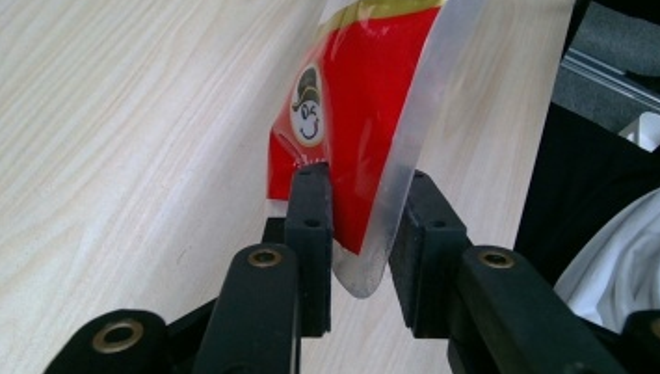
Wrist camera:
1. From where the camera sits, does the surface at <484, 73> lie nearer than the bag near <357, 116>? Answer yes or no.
no
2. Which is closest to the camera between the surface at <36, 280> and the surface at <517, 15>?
the surface at <36, 280>
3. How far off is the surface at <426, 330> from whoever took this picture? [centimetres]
8.9cm
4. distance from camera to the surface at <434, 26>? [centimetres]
8.0cm
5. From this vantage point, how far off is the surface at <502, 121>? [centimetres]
29.7cm
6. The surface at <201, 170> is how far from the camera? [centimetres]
24.9cm
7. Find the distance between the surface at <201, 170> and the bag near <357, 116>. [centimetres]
17.4cm
